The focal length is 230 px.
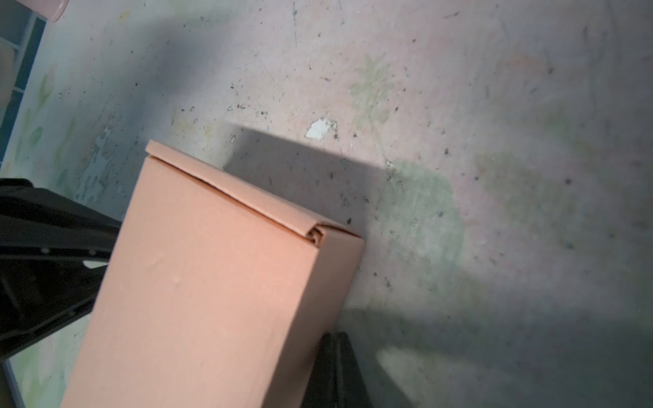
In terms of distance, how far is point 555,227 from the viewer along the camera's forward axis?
76mm

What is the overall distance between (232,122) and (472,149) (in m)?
0.14

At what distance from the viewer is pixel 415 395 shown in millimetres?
85

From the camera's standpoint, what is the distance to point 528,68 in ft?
0.28

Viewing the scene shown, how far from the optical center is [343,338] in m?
0.09

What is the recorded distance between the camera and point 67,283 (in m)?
0.14

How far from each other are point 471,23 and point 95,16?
410 millimetres

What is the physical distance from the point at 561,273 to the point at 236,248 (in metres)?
0.11

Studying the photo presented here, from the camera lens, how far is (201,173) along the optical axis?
0.10m

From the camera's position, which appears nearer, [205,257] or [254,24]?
[205,257]

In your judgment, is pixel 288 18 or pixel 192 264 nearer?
pixel 192 264

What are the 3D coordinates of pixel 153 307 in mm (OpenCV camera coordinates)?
(-76, 37, 97)

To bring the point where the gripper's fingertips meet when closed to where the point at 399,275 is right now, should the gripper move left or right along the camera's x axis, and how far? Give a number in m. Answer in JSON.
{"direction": "right", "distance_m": 0.028}

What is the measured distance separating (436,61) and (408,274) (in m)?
0.09

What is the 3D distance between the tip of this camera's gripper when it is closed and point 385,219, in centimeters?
5.4

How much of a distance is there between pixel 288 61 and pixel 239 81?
0.04 m

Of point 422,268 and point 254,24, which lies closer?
point 422,268

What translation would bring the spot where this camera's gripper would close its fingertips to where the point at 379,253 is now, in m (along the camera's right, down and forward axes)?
(0.021, -0.035, 0.004)

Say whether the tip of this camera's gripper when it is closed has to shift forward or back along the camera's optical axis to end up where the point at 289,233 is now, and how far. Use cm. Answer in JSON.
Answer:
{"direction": "back", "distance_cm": 2.2}

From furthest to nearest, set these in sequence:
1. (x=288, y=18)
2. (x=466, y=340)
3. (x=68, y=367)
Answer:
(x=68, y=367), (x=288, y=18), (x=466, y=340)

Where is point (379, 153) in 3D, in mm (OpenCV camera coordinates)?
(22, -25, 104)

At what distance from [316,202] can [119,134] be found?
0.22 metres

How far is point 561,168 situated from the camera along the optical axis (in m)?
0.08

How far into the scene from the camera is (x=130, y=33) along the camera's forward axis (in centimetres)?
22.9

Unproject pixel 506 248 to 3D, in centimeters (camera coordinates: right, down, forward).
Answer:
(6.1, 1.1, 8.0)

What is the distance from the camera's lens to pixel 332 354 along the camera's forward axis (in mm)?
81

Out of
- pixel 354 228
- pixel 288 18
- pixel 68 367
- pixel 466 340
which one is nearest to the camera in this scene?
pixel 466 340
